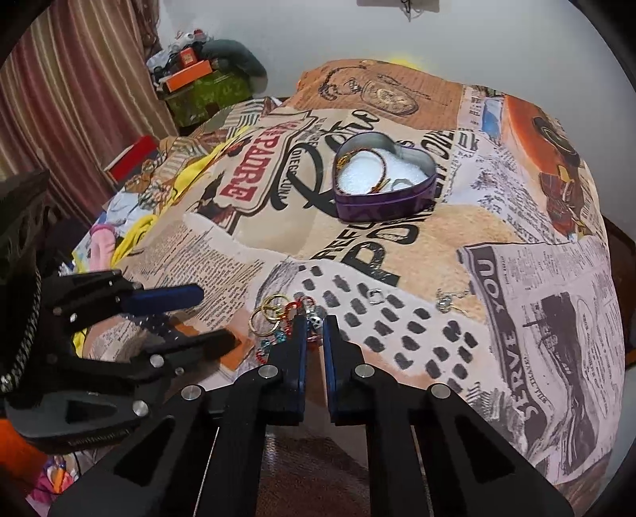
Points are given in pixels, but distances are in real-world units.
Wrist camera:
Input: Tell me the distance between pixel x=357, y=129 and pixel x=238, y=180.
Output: 7.7 in.
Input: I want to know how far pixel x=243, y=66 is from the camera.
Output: 45.1 in.
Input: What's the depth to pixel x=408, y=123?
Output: 14.2 in.
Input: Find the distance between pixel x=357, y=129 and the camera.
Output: 12.9 in.
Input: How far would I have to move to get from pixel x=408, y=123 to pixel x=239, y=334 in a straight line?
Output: 16.8 in.
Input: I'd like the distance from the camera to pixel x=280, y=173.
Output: 10.8 in.
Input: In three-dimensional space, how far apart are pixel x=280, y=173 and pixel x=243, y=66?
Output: 58.6 in.
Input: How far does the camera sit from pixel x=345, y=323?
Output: 5.5 in.
